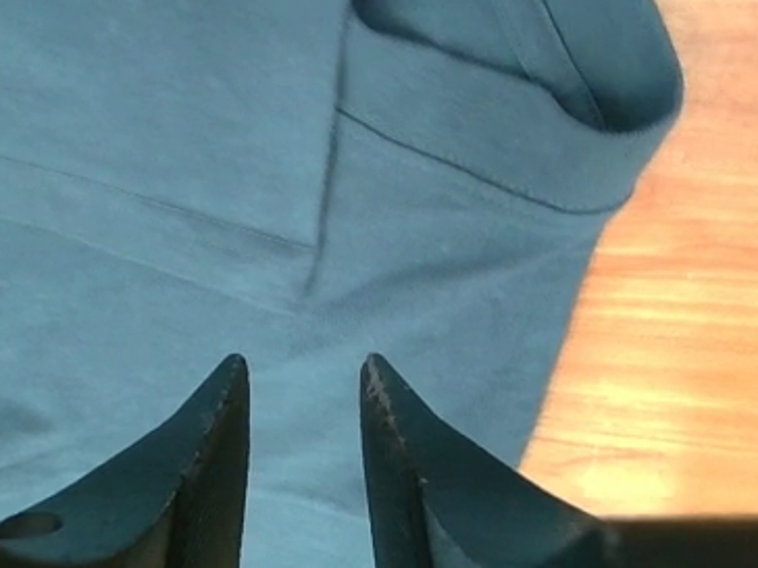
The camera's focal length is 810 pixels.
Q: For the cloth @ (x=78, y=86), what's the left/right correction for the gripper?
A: 63 mm left
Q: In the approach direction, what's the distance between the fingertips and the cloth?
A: 97 mm
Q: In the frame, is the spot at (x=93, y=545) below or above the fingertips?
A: below
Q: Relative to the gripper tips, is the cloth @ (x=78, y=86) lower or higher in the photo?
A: higher
